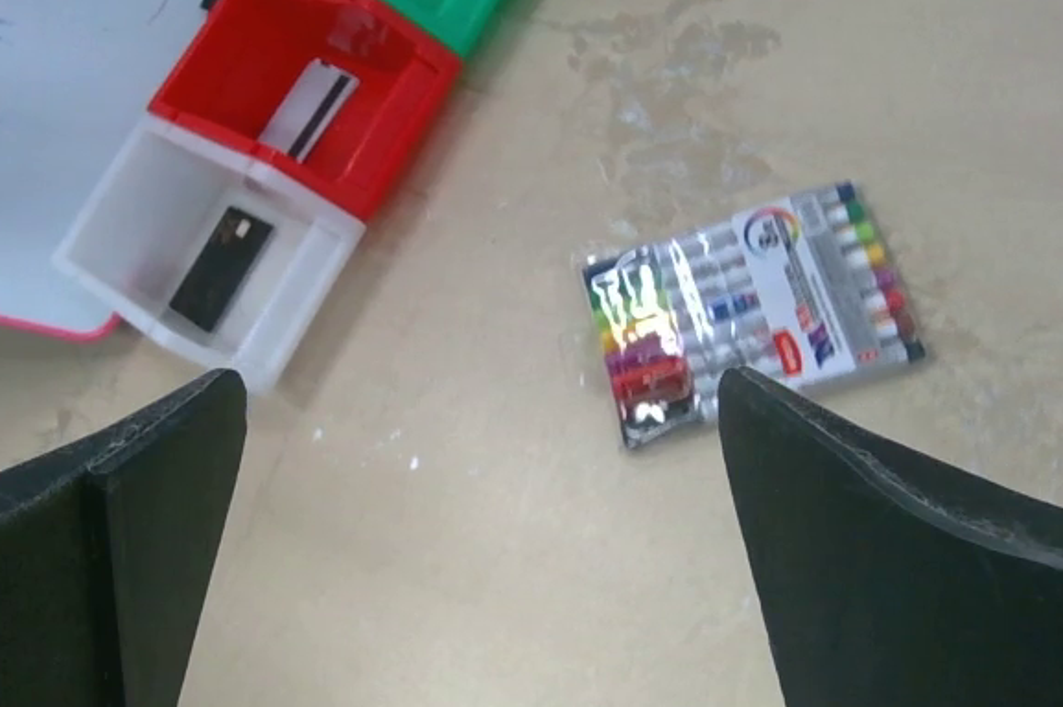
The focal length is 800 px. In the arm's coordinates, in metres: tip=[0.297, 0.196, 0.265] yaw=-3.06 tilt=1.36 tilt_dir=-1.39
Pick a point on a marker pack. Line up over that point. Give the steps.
Marker pack: at (769, 289)
Going straight down, the gripper lands at: (736, 556)
Error right in the image ≈ 0.034 m
Error up in the image ≈ 0.123 m
Image right, in the arm's axes = (cos(yaw), sin(yaw)) = (cos(-3.06), sin(-3.06)) = (-0.997, -0.082)
Image up, in the arm's axes = (-sin(yaw), cos(yaw)) = (0.082, -0.997)
Move = error right × image right + error up × image up = 0.034 × (-0.997, -0.082) + 0.123 × (0.082, -0.997) = (-0.024, -0.125) m
Goal = tip + move = (0.297, 0.196) + (-0.024, -0.125) = (0.273, 0.071) m
Distance to move = √((-0.024)² + (-0.125)²) = 0.127 m
Lined up before the move (within 0.02 m)? 0.127 ≥ 0.02, so no
